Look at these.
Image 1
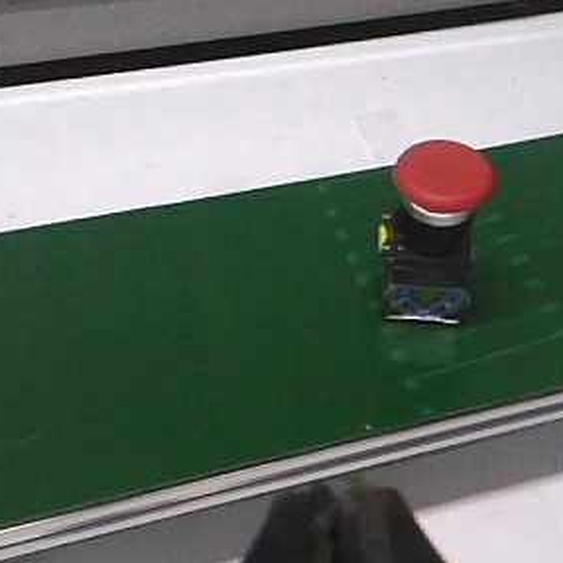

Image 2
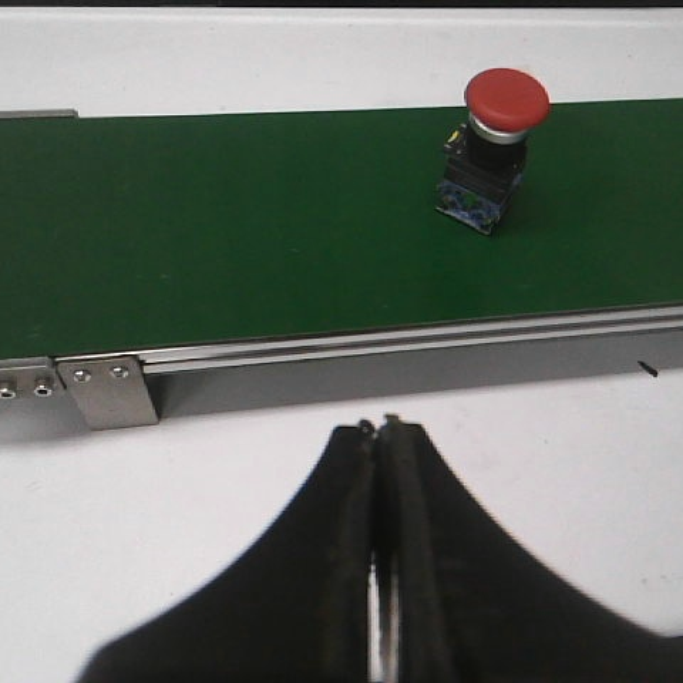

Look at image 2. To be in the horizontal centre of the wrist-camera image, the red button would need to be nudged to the left.
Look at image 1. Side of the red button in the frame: right.
